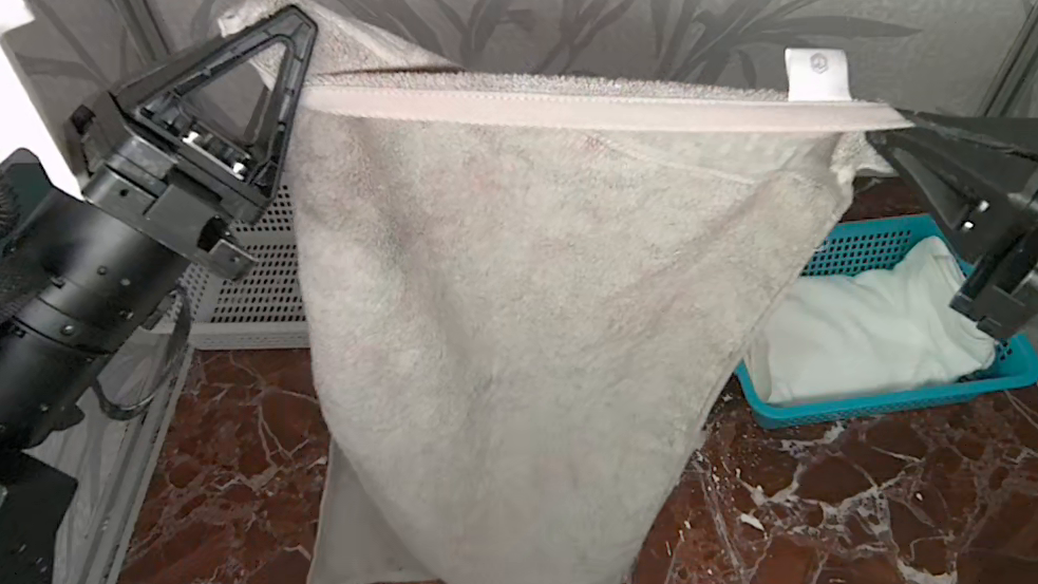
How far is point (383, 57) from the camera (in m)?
0.352
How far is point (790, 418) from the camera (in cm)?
94.4
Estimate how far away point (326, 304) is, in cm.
44.7
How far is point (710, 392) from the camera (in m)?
0.577
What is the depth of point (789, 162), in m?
0.412
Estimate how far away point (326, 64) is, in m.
0.339
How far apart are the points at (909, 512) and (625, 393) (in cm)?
49.5
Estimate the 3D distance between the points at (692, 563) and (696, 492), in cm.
8.2
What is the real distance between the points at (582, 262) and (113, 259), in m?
0.269
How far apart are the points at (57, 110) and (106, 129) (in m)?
0.753
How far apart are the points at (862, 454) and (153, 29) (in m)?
1.069
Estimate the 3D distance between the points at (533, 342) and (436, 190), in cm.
16.6
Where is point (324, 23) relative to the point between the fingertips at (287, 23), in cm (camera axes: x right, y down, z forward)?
1.5, -0.1, 0.3
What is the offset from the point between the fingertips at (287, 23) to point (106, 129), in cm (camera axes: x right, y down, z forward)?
-4.7, 5.3, -5.2
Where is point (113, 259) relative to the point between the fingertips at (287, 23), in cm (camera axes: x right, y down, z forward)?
-5.5, 9.9, -3.4
